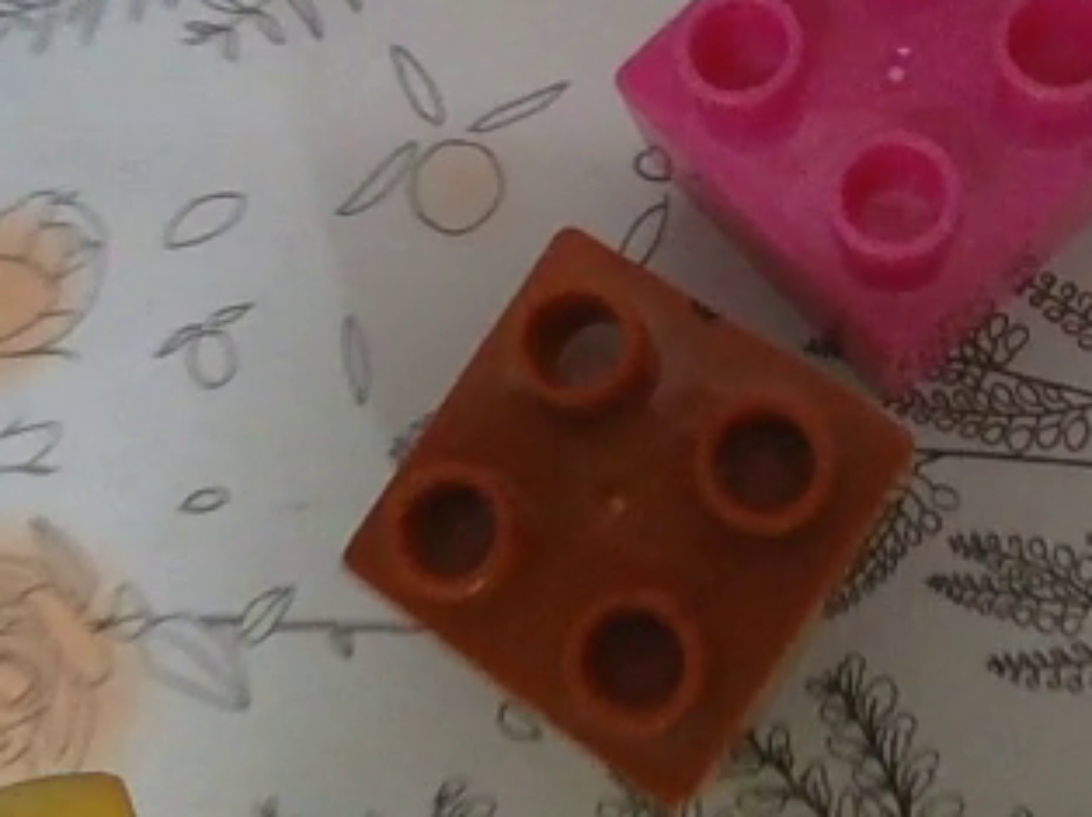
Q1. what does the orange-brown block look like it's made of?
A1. it looks like it's made of plastic.

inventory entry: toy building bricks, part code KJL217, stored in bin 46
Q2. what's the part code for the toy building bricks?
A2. the part code is KJL217.

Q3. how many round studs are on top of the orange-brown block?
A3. it has four round studs on top.

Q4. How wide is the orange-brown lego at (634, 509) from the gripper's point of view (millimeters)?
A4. 31 millimeters.

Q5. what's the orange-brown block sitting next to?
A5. it's next to a pink block.

